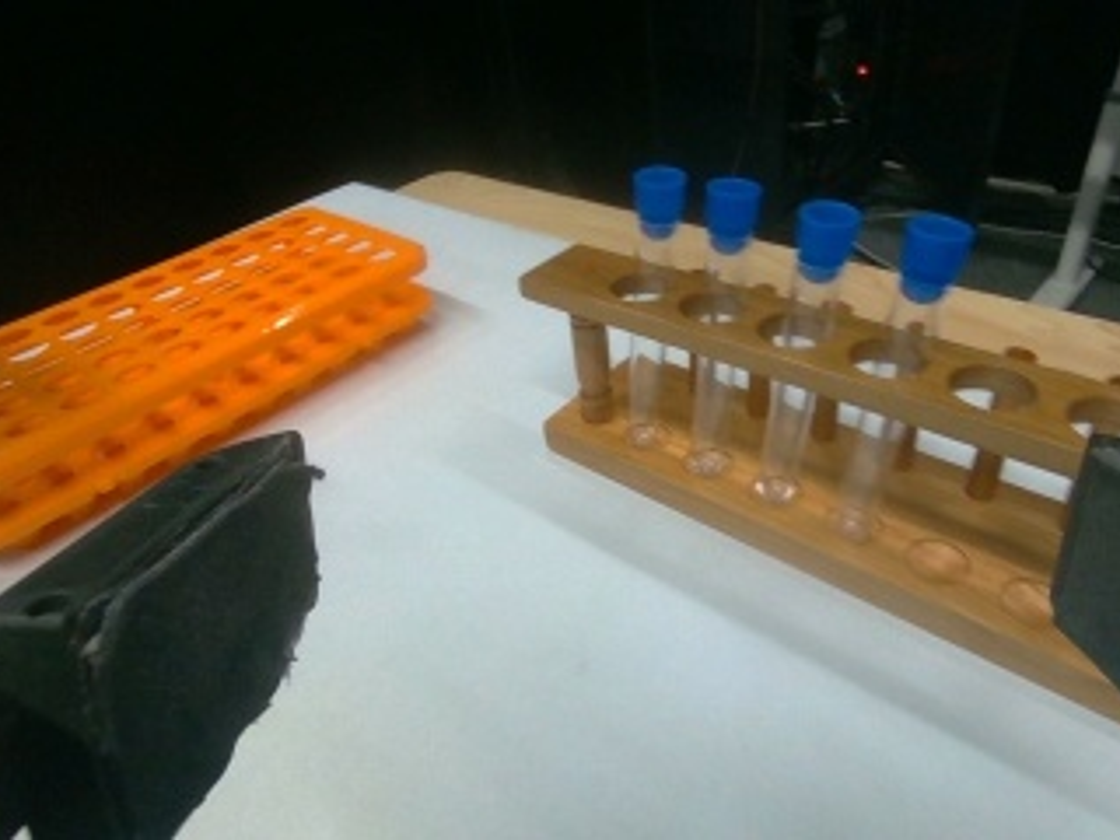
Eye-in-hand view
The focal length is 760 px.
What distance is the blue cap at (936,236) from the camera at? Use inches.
7.6

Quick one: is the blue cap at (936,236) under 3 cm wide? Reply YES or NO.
YES

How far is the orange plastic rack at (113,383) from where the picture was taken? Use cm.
32.5

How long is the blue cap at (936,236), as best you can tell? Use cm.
2.2

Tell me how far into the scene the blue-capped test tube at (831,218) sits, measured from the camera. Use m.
0.215

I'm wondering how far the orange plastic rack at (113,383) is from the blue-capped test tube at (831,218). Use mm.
299

